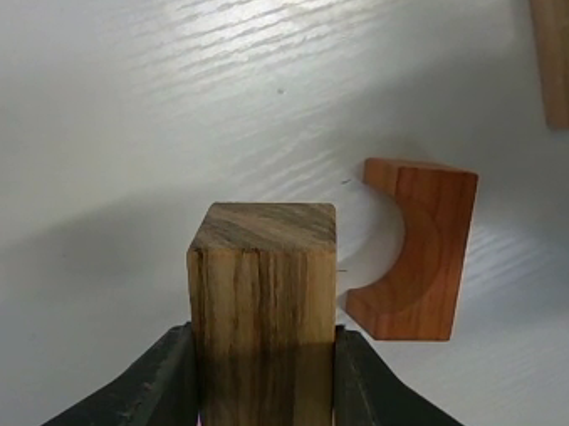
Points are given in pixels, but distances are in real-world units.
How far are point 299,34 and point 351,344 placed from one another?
0.129 meters

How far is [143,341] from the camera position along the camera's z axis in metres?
0.229

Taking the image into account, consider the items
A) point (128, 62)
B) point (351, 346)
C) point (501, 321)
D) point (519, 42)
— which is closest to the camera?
point (351, 346)

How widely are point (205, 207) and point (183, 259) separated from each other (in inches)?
0.77

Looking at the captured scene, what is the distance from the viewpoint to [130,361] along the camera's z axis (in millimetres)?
229

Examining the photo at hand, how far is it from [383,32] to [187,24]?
0.222 ft

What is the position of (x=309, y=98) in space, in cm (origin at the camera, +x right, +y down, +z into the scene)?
(0.9, -3.9, 22.9)

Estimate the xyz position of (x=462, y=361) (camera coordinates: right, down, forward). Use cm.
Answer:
(7.3, 6.1, 26.5)

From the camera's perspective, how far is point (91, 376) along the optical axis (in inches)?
8.89

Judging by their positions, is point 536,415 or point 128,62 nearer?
point 128,62

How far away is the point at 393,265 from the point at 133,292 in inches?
3.74

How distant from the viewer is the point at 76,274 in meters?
0.219

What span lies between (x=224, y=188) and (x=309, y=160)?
3.2cm

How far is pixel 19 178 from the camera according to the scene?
20.9 cm

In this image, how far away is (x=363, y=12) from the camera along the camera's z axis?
0.228 m

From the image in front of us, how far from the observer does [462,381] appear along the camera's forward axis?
0.874ft

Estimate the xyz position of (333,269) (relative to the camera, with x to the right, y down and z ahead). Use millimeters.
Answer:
(10, 11, 128)

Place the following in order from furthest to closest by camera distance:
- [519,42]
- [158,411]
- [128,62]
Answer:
[519,42], [128,62], [158,411]

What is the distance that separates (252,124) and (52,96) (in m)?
0.064

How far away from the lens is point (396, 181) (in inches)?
8.50

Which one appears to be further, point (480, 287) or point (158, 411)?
point (480, 287)

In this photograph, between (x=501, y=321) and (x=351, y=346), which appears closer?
(x=351, y=346)

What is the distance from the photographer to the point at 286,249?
12.7 cm
